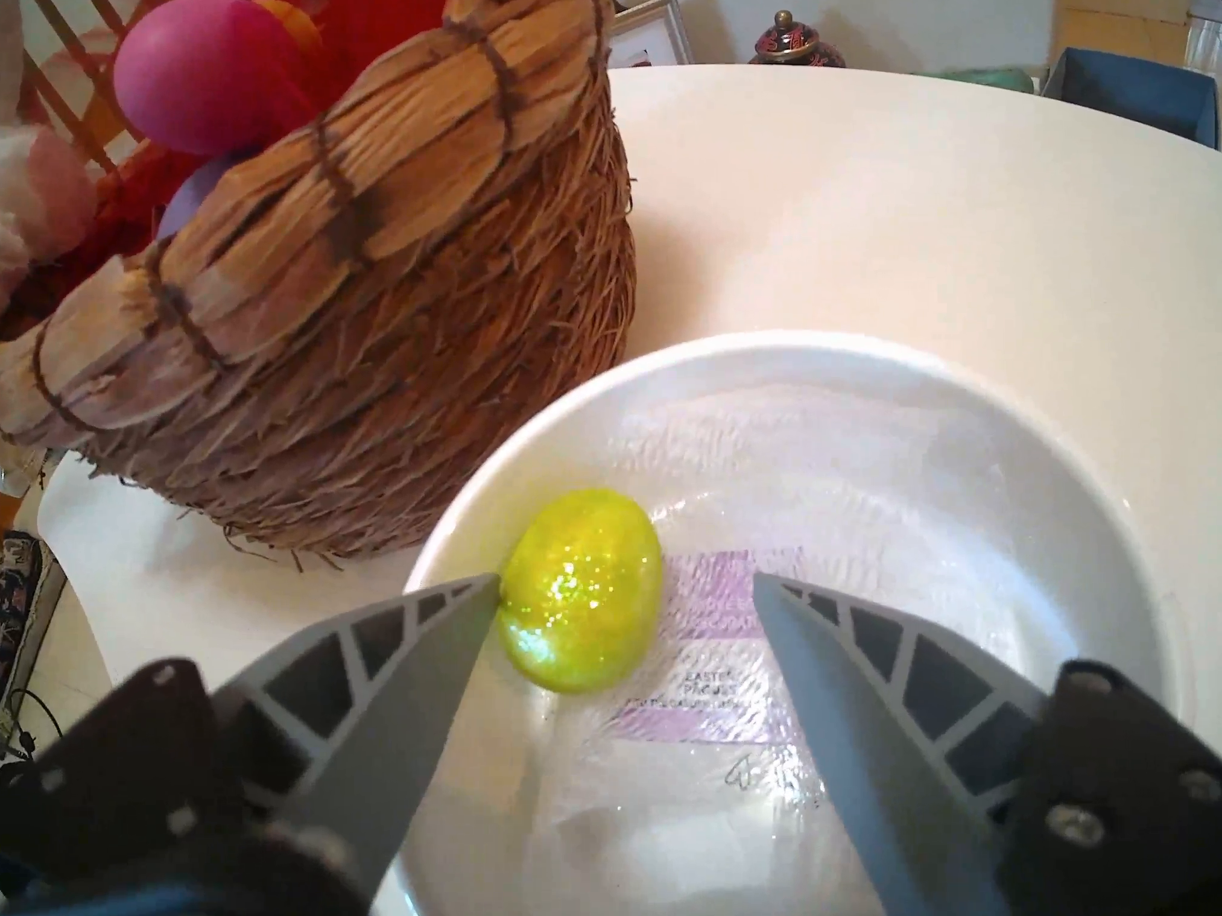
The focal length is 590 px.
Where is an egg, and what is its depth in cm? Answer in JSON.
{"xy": [581, 594], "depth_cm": 11.8}
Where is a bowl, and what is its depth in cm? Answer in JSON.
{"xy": [952, 407], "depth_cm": 11.2}
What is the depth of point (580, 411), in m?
0.138
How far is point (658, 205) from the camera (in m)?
0.275
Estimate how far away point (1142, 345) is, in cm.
15.5
